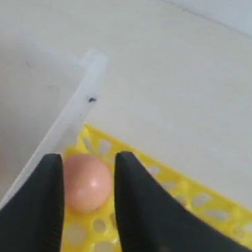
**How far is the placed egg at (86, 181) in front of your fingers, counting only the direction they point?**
Looks like 0.097 metres.

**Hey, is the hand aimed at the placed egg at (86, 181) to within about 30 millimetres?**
No

